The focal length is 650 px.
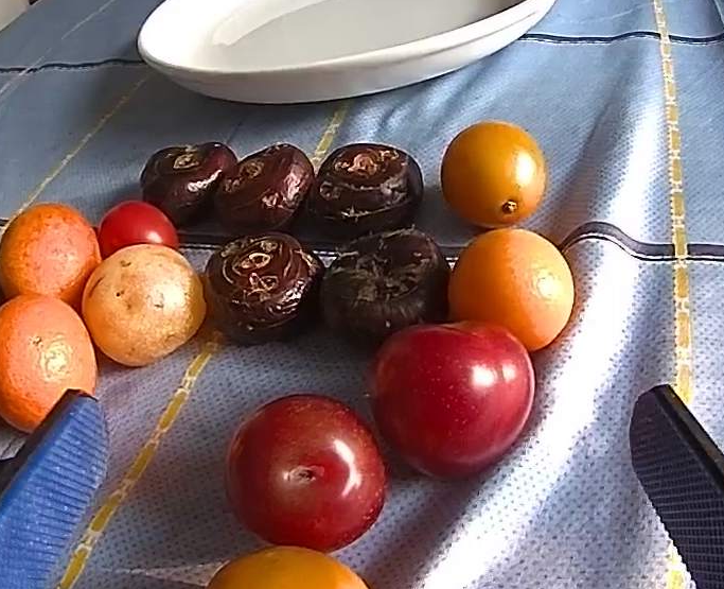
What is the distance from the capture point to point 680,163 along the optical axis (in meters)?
0.232

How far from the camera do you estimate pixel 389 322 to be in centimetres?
18.7

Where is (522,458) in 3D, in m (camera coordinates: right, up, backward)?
(0.041, -0.044, -0.165)

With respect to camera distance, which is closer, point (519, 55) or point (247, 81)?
point (247, 81)

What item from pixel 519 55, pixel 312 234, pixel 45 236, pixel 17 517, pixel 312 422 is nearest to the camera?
pixel 17 517

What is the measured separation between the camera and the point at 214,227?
0.263 m

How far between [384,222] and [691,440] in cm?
15.7

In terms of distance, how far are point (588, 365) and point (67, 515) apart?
0.141 metres

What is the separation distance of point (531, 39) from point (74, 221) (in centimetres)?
24.5

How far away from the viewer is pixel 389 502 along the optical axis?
0.165 m

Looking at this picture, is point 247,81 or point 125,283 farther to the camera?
point 247,81

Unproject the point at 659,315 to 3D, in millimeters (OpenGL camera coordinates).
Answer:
(91, -8, -187)

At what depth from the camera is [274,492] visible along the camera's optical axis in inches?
5.50

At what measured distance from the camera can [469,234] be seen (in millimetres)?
231

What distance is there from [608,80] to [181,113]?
227 millimetres

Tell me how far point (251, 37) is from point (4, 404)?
297 mm

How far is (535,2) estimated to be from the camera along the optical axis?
0.896ft

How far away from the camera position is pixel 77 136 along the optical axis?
0.355 metres

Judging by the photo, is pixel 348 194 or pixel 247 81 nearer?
pixel 348 194

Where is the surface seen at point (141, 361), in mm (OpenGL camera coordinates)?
(-73, -23, -209)

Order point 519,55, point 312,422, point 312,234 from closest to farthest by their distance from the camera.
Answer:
point 312,422 < point 312,234 < point 519,55

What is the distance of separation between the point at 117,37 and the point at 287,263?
36.2 cm

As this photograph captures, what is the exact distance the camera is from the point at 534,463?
0.163m
